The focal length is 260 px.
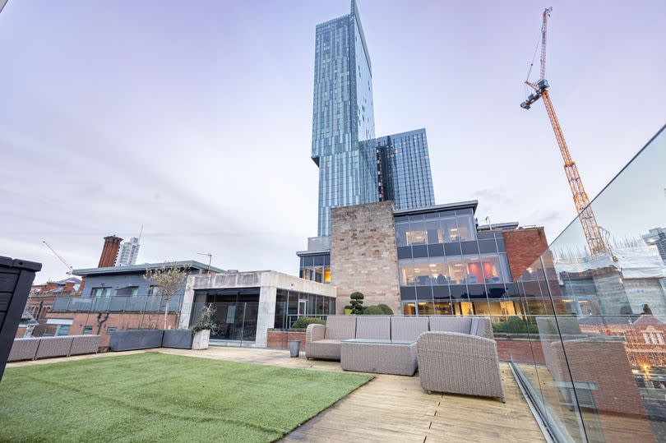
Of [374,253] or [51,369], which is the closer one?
[51,369]

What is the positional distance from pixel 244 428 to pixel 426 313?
14825mm

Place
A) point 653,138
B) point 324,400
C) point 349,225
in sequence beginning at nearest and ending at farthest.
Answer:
1. point 653,138
2. point 324,400
3. point 349,225

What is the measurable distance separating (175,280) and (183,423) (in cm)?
1111

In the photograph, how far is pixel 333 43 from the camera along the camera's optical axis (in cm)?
7612

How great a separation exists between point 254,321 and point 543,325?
35.2 ft

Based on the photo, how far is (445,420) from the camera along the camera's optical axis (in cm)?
277

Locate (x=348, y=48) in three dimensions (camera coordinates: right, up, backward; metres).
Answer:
(4.39, 50.04, -74.06)

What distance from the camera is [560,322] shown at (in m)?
1.99

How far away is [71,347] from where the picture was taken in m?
6.75

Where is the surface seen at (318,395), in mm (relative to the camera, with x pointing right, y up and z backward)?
(-197, -2385, -3514)

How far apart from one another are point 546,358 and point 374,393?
88.4 inches

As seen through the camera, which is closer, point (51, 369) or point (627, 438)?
point (627, 438)

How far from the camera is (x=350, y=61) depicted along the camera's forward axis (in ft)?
237

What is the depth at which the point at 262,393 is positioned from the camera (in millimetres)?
3613

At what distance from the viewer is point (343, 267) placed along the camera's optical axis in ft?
57.0

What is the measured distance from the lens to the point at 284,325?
11953mm

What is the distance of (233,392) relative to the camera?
3639 millimetres

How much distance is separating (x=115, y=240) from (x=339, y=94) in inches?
2426

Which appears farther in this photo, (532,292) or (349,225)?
(349,225)

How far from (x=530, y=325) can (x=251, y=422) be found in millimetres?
4227

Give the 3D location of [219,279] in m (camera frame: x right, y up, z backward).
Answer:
(-5.70, -2.94, -12.95)

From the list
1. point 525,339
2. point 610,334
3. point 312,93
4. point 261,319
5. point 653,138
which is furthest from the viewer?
point 312,93
